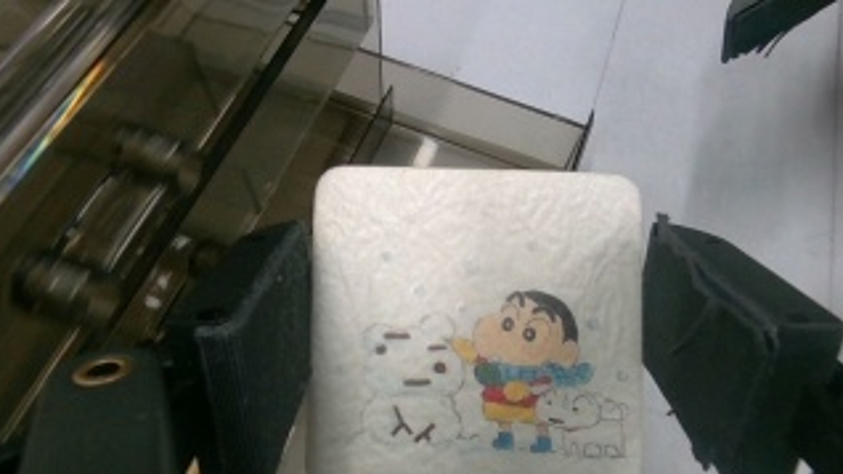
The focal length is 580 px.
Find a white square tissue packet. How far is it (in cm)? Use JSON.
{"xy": [470, 250], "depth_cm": 9.2}
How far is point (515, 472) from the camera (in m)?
0.090
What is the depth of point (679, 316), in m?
0.086
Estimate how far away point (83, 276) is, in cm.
8.3
